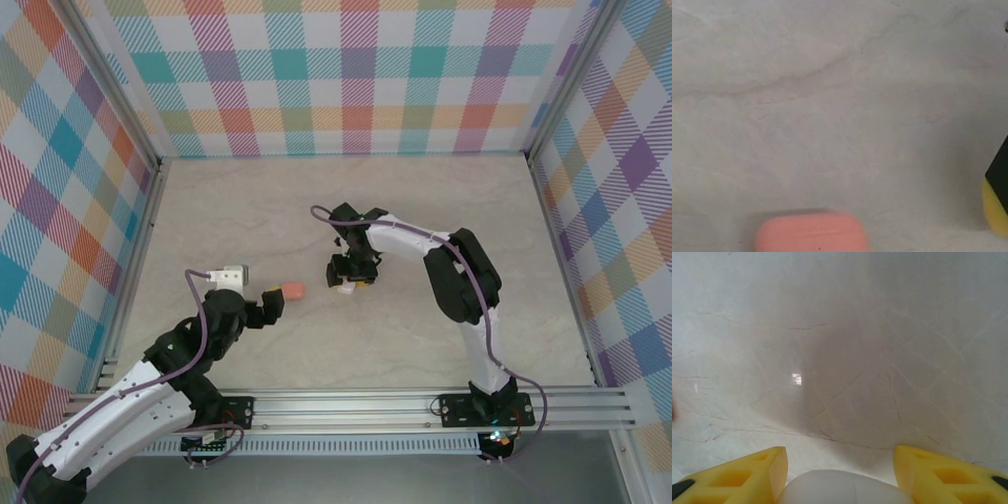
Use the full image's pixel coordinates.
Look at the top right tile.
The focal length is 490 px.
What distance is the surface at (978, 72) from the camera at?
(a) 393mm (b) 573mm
a
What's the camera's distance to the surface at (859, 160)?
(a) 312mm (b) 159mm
a
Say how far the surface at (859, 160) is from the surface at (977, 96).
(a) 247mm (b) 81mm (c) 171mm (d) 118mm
d
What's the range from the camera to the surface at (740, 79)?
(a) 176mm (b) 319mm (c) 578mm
b
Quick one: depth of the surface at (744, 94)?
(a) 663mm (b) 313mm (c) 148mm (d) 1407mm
b
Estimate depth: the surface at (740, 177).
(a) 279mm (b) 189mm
a
